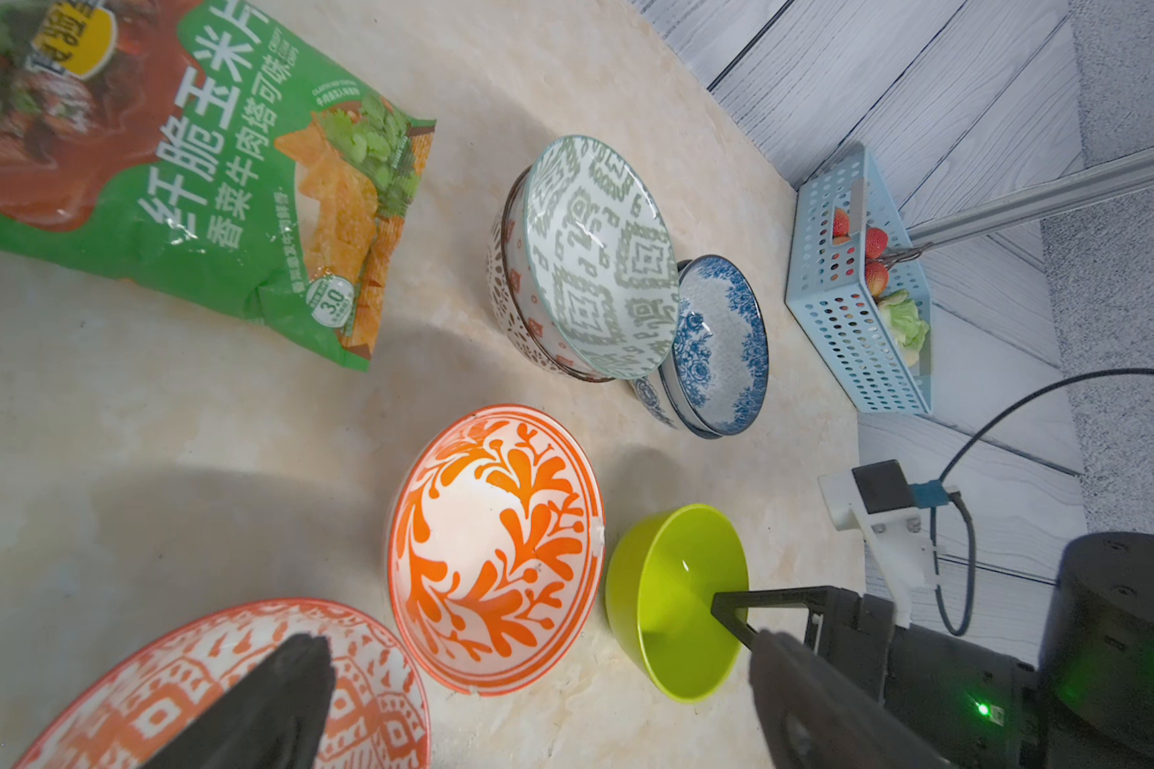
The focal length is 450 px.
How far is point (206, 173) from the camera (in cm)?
15.5
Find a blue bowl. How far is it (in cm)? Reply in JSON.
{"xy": [718, 359], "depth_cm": 35.1}
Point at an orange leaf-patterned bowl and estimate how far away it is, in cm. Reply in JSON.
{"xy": [494, 558], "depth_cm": 23.8}
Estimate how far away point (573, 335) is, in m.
0.267
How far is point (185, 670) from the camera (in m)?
0.155
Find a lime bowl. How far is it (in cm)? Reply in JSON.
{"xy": [678, 560], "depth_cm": 32.2}
